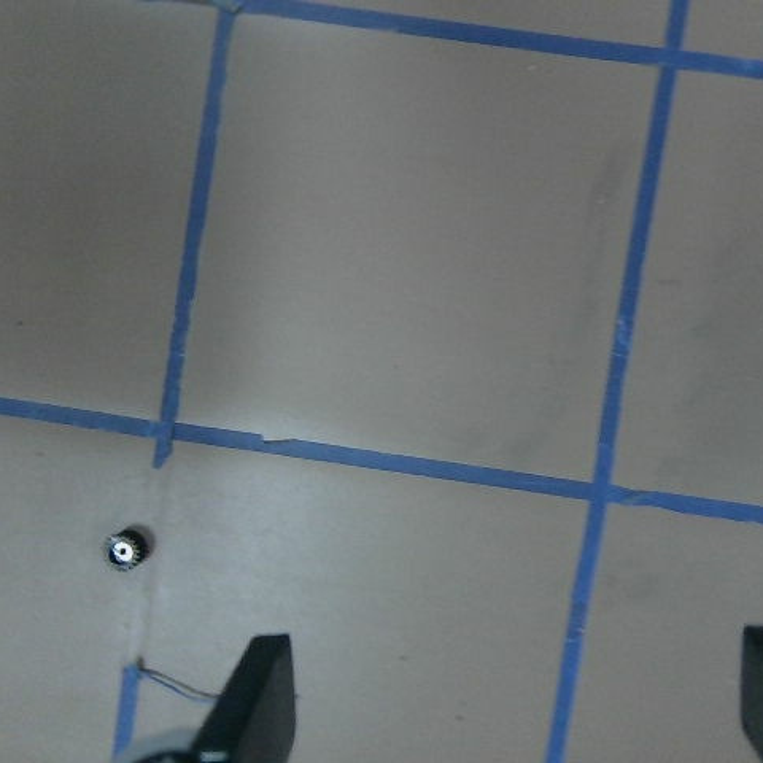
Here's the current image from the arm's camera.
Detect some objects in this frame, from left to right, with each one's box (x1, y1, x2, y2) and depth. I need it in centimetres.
- blue tape: [113, 664, 140, 758], 42.5 cm
- blue tape: [154, 11, 235, 467], 40.9 cm
- blue tape: [175, 424, 591, 499], 41.3 cm
- blue tape: [545, 0, 688, 763], 40.1 cm

